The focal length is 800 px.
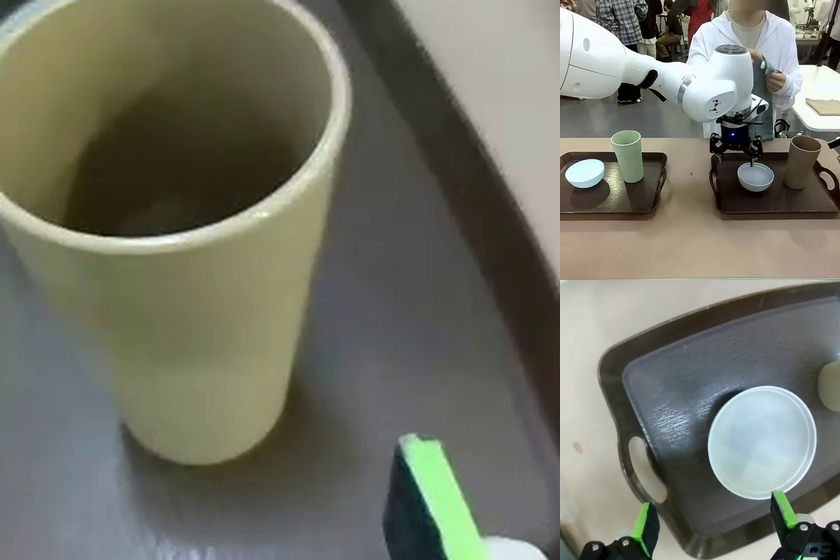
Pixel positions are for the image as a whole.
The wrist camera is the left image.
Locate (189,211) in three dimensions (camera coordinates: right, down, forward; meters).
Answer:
(-0.031, -0.024, 0.276)

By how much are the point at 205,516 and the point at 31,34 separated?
17.9 centimetres

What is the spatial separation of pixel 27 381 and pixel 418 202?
0.609 ft

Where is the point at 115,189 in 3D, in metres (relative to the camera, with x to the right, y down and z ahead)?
(-0.052, -0.029, 0.252)

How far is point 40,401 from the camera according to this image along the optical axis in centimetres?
30.7

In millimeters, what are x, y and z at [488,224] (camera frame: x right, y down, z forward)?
(90, -23, 337)

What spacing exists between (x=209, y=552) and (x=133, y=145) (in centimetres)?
14.4

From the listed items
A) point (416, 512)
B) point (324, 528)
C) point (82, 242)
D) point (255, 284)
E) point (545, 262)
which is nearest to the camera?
point (416, 512)

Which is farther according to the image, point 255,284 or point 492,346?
point 492,346

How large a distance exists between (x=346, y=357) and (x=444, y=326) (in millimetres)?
43

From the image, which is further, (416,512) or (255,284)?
(255,284)

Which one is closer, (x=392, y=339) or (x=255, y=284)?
(x=255, y=284)

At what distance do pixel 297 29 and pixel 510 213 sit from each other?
0.169 meters

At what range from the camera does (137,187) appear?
25.8cm

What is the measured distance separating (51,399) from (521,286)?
19.4 centimetres

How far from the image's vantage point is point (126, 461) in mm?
294

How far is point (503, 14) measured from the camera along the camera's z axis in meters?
0.428

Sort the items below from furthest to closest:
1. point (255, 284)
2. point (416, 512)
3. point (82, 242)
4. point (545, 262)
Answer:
point (545, 262) > point (255, 284) > point (82, 242) > point (416, 512)

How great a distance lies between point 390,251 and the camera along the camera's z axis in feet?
1.124

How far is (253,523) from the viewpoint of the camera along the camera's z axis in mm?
281

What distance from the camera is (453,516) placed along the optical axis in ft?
0.366

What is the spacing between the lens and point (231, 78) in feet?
0.729

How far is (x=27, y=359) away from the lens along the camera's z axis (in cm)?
31.7
